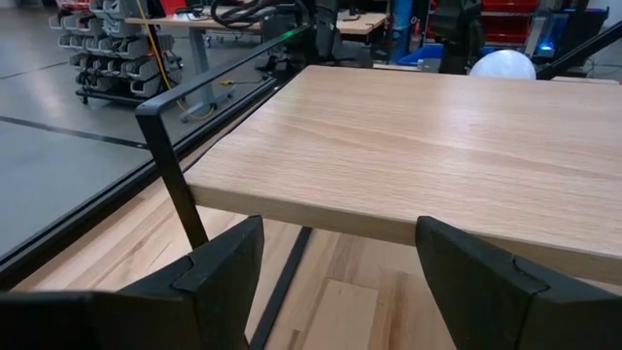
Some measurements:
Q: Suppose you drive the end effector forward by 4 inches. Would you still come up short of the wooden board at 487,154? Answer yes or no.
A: no
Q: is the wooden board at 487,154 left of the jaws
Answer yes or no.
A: no
